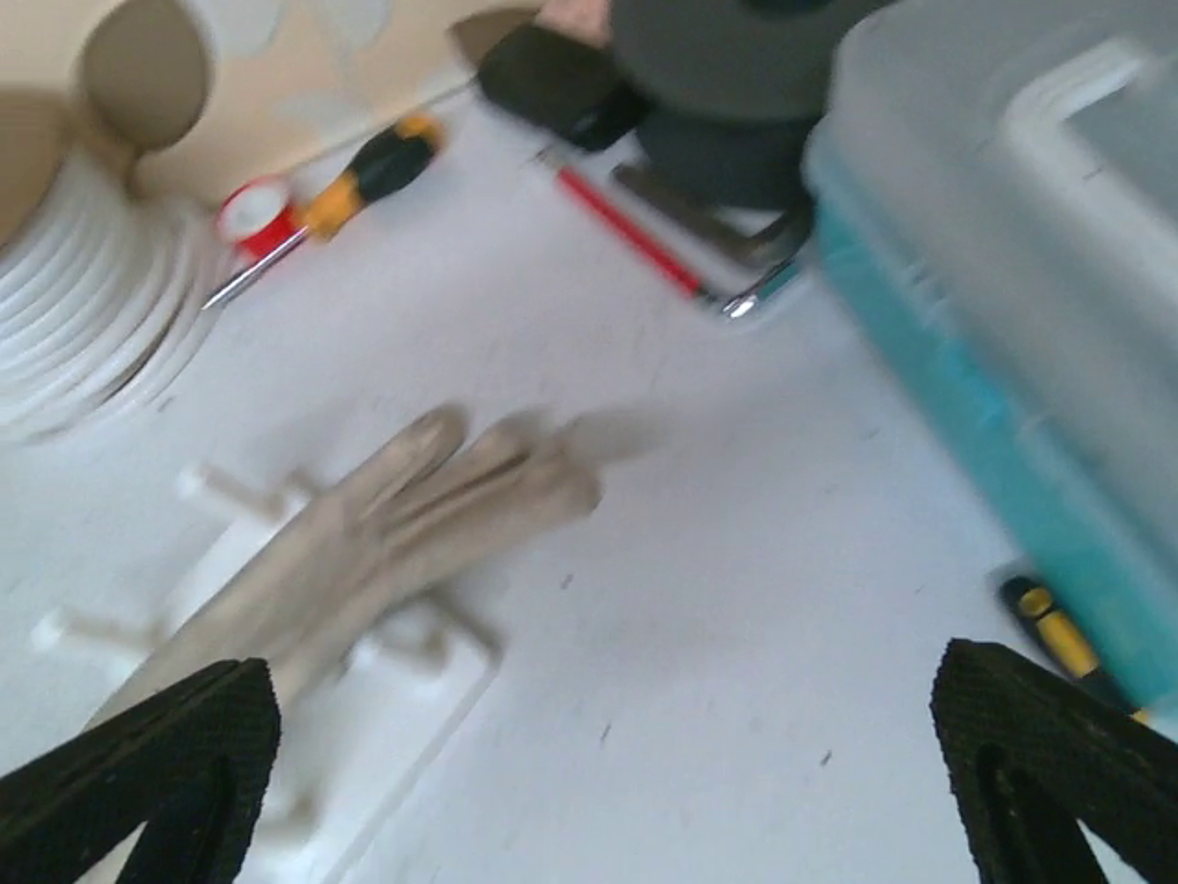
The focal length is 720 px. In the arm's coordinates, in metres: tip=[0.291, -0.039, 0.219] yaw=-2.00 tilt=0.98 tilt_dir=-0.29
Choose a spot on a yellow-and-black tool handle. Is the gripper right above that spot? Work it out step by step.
Yellow-and-black tool handle: pixel (1027, 599)
Going straight down, the gripper lands at: (708, 781)
Offset right in the picture ≈ 0.126 m
Offset up in the picture ≈ 0.060 m
Picture right, in the arm's axes = (cos(yaw), sin(yaw)) = (cos(-2.00), sin(-2.00)) = (-0.416, -0.909)
Picture up, in the arm's axes = (-sin(yaw), cos(yaw)) = (0.909, -0.416)
Move = offset right * picture right + offset up * picture up = 0.126 * (-0.416, -0.909) + 0.060 * (0.909, -0.416) = (0.002, -0.139) m
Target = tip + move = (0.291, -0.039) + (0.002, -0.139) = (0.293, -0.178) m
Distance to move = sqrt(0.002^2 + (-0.139)^2) = 0.139 m
Lined up (within 0.02 m)? 0.139 >= 0.02, so no
